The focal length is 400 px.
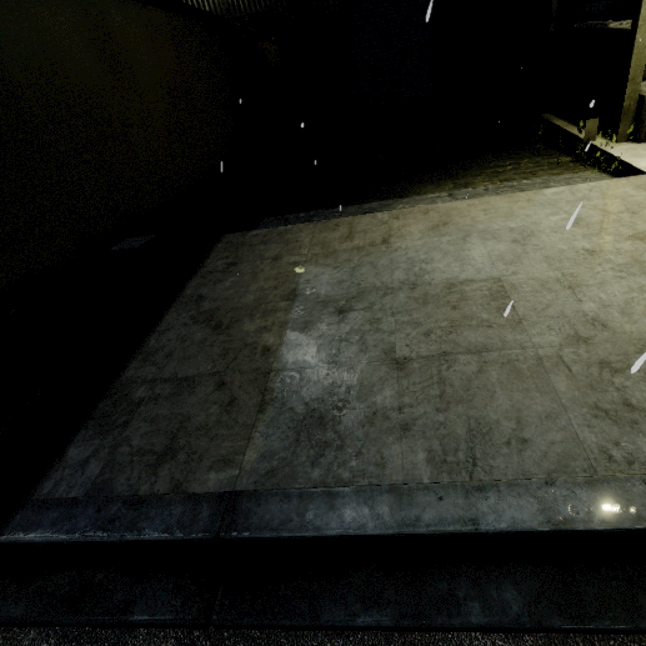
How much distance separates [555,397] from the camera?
3071mm

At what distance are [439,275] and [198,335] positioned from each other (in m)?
2.99

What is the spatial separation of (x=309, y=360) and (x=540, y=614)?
2576 millimetres

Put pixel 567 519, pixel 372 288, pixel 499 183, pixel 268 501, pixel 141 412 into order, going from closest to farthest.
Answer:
pixel 567 519
pixel 268 501
pixel 141 412
pixel 372 288
pixel 499 183

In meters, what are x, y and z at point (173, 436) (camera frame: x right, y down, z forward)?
(-1.30, 0.98, 3.65)

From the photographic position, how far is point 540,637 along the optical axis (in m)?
2.22

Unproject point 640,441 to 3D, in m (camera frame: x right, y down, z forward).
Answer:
(2.16, 0.81, 2.65)

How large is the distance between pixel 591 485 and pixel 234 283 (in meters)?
4.68

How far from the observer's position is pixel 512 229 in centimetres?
534

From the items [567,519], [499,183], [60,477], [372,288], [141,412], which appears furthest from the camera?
[499,183]

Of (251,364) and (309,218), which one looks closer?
(251,364)

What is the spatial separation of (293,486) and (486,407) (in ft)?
5.26

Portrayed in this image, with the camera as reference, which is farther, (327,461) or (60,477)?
(60,477)

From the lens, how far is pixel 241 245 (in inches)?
268

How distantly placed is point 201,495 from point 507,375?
103 inches

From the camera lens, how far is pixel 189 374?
14.1 ft

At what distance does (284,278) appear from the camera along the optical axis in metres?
5.56

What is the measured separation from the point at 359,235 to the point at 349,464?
3.99 metres

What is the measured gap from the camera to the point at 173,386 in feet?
13.8

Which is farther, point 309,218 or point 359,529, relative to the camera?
point 309,218

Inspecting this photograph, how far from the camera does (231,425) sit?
3.60 metres

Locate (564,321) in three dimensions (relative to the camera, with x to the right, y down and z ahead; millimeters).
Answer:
(2313, -15, 3708)

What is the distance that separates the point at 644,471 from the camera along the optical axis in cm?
250
